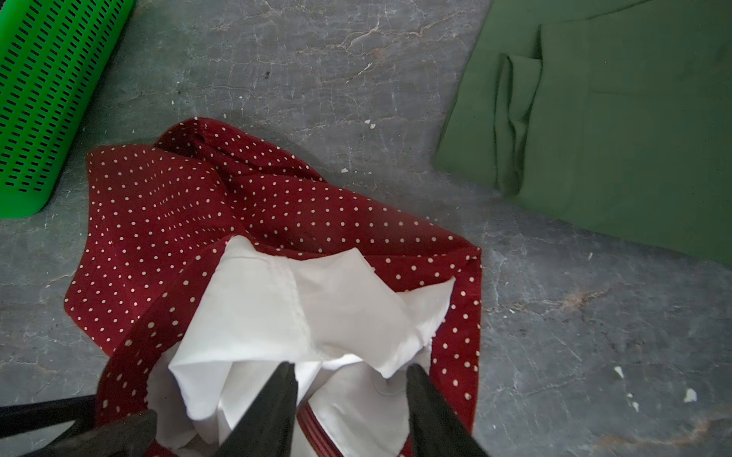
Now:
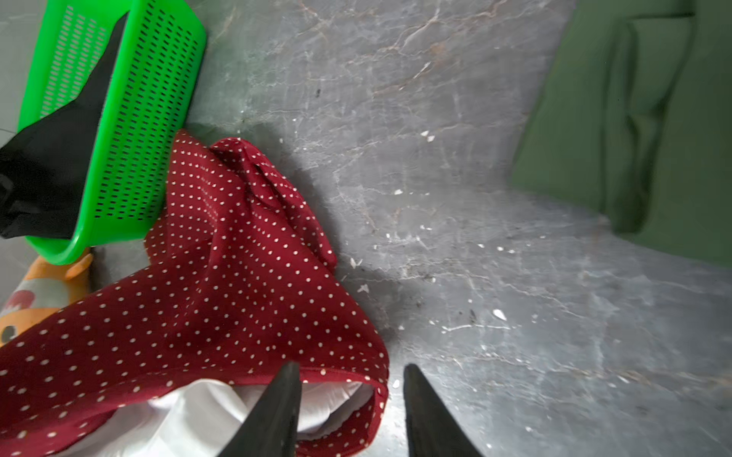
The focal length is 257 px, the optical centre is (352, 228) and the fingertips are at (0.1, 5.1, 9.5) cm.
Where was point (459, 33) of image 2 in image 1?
[395, 44]
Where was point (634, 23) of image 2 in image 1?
[511, 57]
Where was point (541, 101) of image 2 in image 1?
[454, 105]
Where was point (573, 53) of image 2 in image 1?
[475, 73]
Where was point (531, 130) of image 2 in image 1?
[448, 126]
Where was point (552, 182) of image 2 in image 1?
[463, 164]
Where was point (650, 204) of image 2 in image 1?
[523, 177]
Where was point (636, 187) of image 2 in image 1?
[515, 167]
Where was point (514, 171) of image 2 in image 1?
[437, 156]
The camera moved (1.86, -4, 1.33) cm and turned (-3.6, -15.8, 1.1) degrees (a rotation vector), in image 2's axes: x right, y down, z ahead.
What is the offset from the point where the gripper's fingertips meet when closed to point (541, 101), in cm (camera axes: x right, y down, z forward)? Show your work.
Same point in image 1: (454, 105)
Lens distortion: small
Without the rotation = (454, 105) rotated by (3.6, 15.8, -1.1) degrees = (552, 58)
Disparity in y = 58 - 101 = -43 px
Pixels from centre = 58 - 228 = -170 px
Depth = (focal length × move down - pixels from centre × move ahead) / disparity = (257 × (-4) - (-170) × 1.33) / (-43) = (-1028 - (-226.1)) / (-43) = -801.9 / (-43) = 18.6 cm
Right of the camera ≈ 13.7 cm
Down from the camera ≈ -8.7 cm
Offset = (right, down, depth) - fingertips = (13.7, -8.7, 18.6) - (0.1, 5.1, 9.5) = (13.6, -13.8, 9.1) cm
Between the fingers? no
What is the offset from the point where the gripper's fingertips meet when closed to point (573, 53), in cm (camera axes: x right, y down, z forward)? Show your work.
Same point in image 1: (475, 73)
Lens distortion: small
Without the rotation = (475, 73) rotated by (3.6, 15.8, -1.1) degrees = (584, 11)
Disparity in y = 11 - 53 = -42 px
Pixels from centre = 11 - 228 = -217 px
Depth = (focal length × move down - pixels from centre × move ahead) / disparity = (257 × (-4) - (-217) × 1.33) / (-42) = (-1028 - (-288.61)) / (-42) = -739.39 / (-42) = 17.6 cm
Right of the camera ≈ 15.3 cm
Down from the camera ≈ -11.2 cm
Offset = (right, down, depth) - fingertips = (15.3, -11.2, 17.6) - (0.1, 5.1, 9.5) = (15.2, -16.3, 8.1) cm
Between the fingers? no
